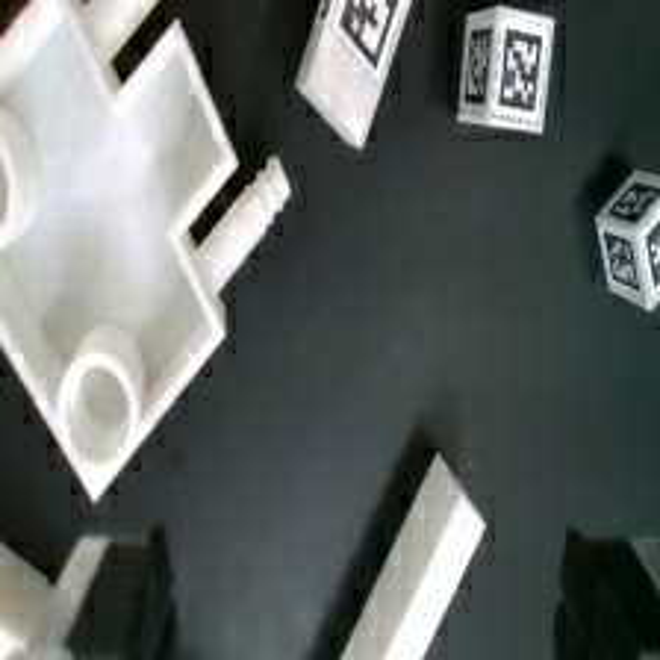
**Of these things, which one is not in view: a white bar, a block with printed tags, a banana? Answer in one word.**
Banana

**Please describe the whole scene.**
Several white parts lie on a dark surface, including a flat piece with raised edges and round rings on the left and a plain bar near the bottom. Blocks with black and white printed tags sit toward the top and right. Dark gripper fingers show at the lower corners.

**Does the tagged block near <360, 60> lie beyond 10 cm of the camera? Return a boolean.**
true

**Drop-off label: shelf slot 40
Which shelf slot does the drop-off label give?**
Shelf slot 40

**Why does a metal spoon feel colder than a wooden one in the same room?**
Metal conducts heat away from your hand faster than wood does.

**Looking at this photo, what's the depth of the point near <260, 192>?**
21.4 cm

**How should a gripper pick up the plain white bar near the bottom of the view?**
Close the jaws gently across its two long sides and lift it straight up.

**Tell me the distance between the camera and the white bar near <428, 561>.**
25.5 cm

